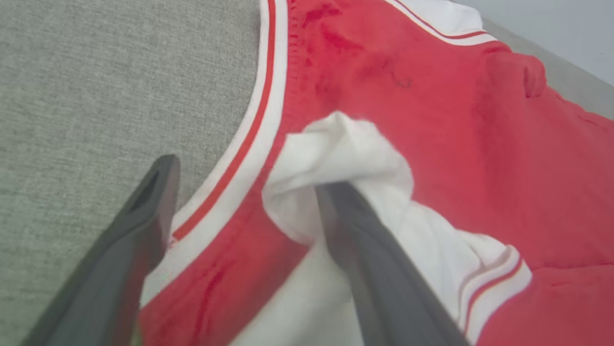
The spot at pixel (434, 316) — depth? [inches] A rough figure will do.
3 in.
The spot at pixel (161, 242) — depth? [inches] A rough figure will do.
3 in.
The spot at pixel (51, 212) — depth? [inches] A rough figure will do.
4 in.
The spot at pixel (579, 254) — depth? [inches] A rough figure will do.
9 in.
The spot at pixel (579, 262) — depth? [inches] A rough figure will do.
9 in.
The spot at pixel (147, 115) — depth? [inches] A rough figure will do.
5 in.
